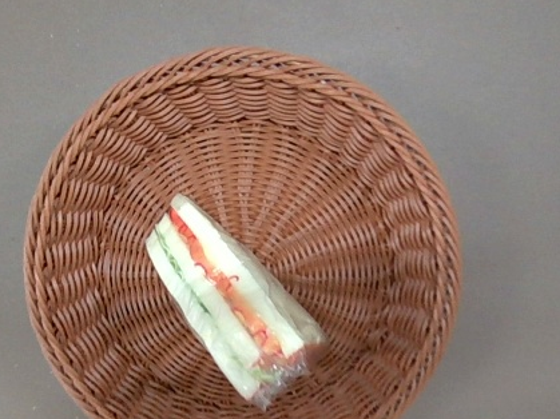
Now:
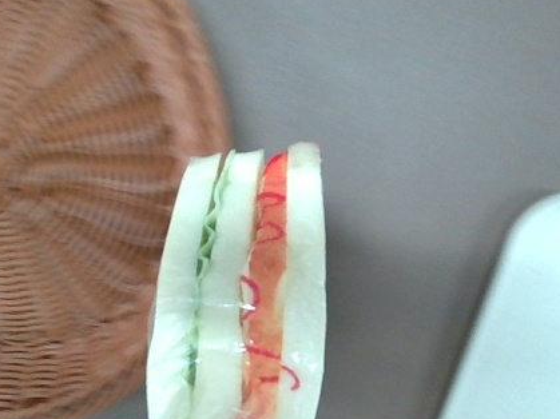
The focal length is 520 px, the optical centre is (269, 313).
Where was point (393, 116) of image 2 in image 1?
[518, 109]
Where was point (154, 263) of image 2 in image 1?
[387, 288]
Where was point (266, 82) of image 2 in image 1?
[419, 125]
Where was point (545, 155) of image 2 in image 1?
out of view
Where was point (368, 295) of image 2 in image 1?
[548, 243]
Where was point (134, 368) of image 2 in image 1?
[423, 364]
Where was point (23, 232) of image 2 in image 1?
hidden
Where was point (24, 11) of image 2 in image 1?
[241, 151]
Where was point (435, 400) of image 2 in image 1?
out of view
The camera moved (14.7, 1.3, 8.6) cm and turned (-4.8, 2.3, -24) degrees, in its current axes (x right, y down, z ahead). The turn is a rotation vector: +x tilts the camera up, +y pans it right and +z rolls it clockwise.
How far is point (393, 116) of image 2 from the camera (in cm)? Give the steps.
Same point in image 1: (518, 109)
Lens distortion: small
Without the rotation = (518, 109) rotated by (4.8, -2.3, 24) degrees = (570, 181)
Parallax in x = 570 − 393 = 177 px
Pixels from centre = 570 − 269 = 301 px
Depth = (focal length × move right − pixels from centre × move ahead) ÷ parallax = (520 × 14.7 − 301 × 8.6) ÷ 177 = (7644 − 2588.6) ÷ 177 = 5055.4 ÷ 177 = 28.6 cm
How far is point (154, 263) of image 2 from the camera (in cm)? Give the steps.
Same point in image 1: (387, 288)
Lens distortion: small
Without the rotation = (387, 288) rotated by (4.8, -2.3, 24) degrees = (375, 292)
Parallax in x = 375 − 154 = 221 px
Pixels from centre = 375 − 269 = 106 px
Depth = (focal length × move right − pixels from centre × move ahead) ÷ parallax = (520 × 14.7 − 106 × 8.6) ÷ 221 = (7644 − 911.6) ÷ 221 = 6732.4 ÷ 221 = 30.5 cm
